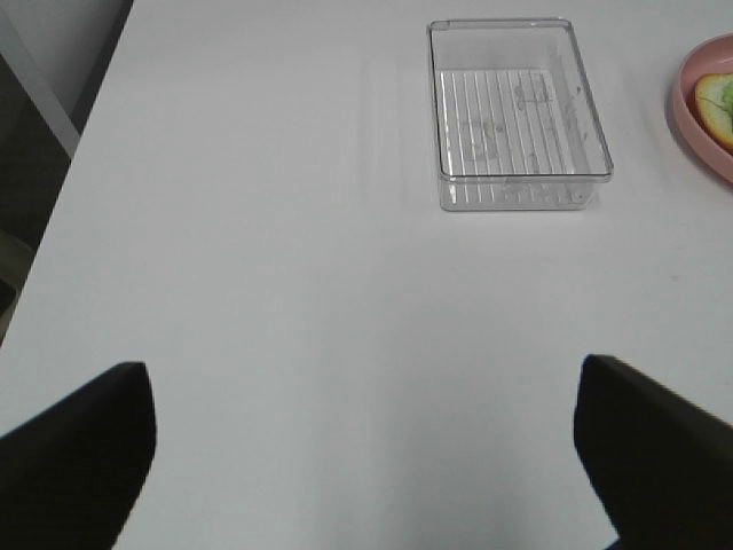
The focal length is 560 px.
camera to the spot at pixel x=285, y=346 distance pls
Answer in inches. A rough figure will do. 16 inches
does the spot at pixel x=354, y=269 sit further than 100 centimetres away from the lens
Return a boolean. false
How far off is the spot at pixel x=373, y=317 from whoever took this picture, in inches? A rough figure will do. 17 inches
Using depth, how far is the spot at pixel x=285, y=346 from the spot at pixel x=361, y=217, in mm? 129 millimetres
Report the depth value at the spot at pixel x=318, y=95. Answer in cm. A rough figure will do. 55 centimetres
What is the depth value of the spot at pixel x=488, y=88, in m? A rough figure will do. 0.56 metres
